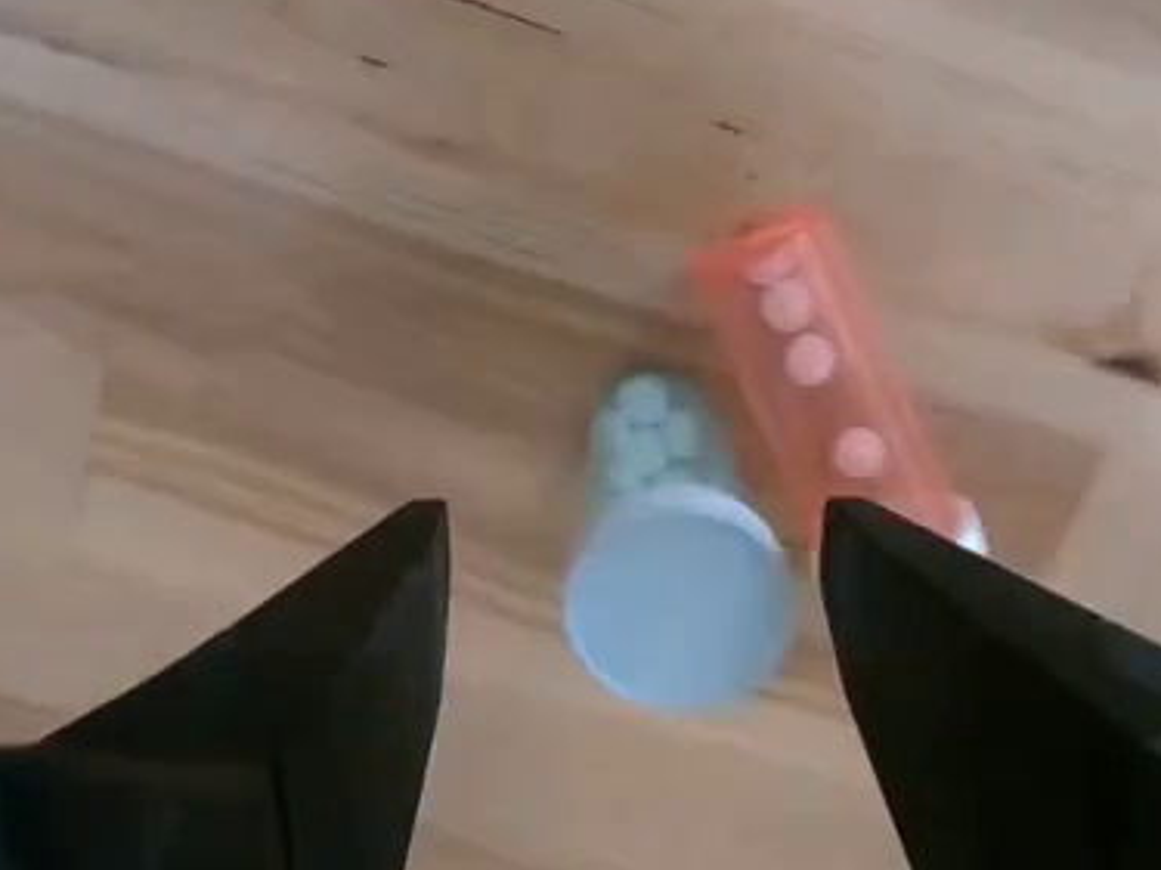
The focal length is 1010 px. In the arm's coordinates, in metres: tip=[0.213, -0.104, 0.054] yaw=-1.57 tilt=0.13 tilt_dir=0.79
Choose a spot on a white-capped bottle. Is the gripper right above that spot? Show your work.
White-capped bottle: at (673, 568)
Spot straight below the gripper: (653, 534)
Error right in the image ~ 0.002 m
Error up in the image ~ -0.003 m
Image right, in the arm's axes = (cos(yaw), sin(yaw)) = (cos(-1.57), sin(-1.57)) = (0.001, -1.000)
Image up, in the arm's axes = (-sin(yaw), cos(yaw)) = (1.000, 0.001)
Move = error right * image right + error up * image up = 0.002 * (0.001, -1.000) + (-0.003) * (1.000, 0.001) = (-0.003, -0.002) m
Target = tip + move = (0.213, -0.104) + (-0.003, -0.002) = (0.210, -0.106) m
Distance to move = sqrt((-0.003)**2 + (-0.002)**2) = 0.004 m
Lined up (within 0.02 m)? 0.004 < 0.02, so yes
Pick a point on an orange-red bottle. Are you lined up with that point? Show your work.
Orange-red bottle: at (821, 369)
Spot straight below the gripper: (653, 534)
Error right in the image ~ 0.028 m
Error up in the image ~ 0.001 m
Image right, in the arm's axes = (cos(yaw), sin(yaw)) = (cos(-1.57), sin(-1.57)) = (0.001, -1.000)
Image up, in the arm's axes = (-sin(yaw), cos(yaw)) = (1.000, 0.001)
Move = error right * image right + error up * image up = 0.028 * (0.001, -1.000) + 0.001 * (1.000, 0.001) = (0.001, -0.028) m
Target = tip + move = (0.213, -0.104) + (0.001, -0.028) = (0.214, -0.132) m
Distance to move = sqrt(0.001**2 + (-0.028)**2) = 0.028 m
Lined up (within 0.02 m)? 0.028 >= 0.02, so no
